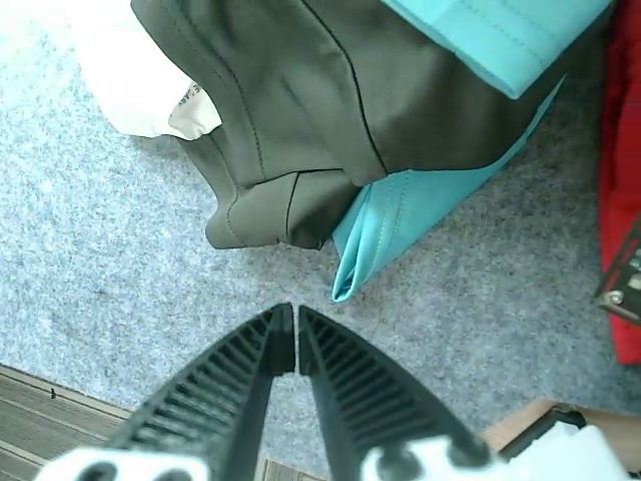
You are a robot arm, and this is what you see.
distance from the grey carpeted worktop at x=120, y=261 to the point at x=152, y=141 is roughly 2.9 inches
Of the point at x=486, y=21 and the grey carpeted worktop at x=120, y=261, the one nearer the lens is the point at x=486, y=21.
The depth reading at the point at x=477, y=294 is 8.6 inches.
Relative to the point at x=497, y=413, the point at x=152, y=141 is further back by 1.4 inches.
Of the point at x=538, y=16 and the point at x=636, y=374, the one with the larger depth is the point at x=636, y=374.
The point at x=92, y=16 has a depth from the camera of 8.4 inches.
